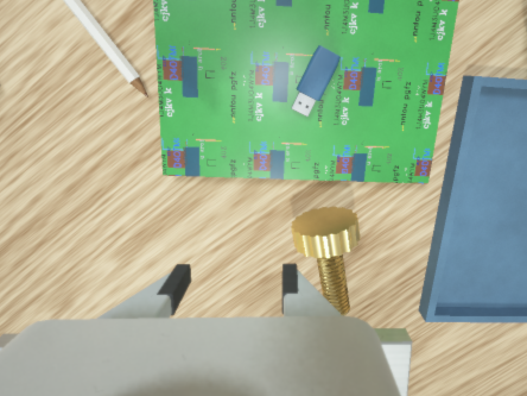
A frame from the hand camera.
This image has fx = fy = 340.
> What left-right and up-down translation of the end effector aligns it with the book @ (x=262, y=57), leaving depth alone (cm)?
Right by 1 cm / up by 9 cm
> Between the pencil @ (x=82, y=14) and the bolt @ (x=327, y=242), which lies closer to the gripper fingers?
The bolt
> How big is the sideways gap from the hand to the tray @ (x=514, y=201), and which way (cm)?
Right by 20 cm
> Is the gripper going to be short of the book @ (x=262, y=57) even after moving 20 cm in the direction it points? True or false?
False
